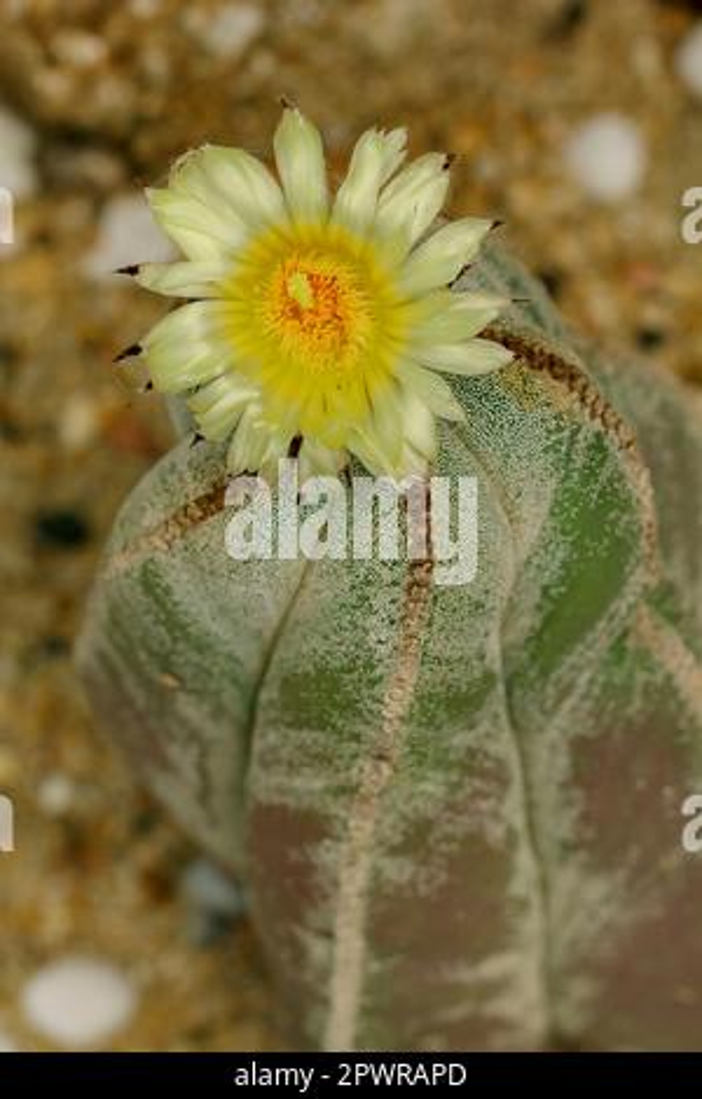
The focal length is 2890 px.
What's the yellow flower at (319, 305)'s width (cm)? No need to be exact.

about 5cm

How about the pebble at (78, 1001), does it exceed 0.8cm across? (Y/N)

Y

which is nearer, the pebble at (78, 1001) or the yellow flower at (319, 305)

the yellow flower

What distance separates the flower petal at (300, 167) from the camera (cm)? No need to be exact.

about 38cm

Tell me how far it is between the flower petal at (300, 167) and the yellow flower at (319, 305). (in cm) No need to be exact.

about 2cm

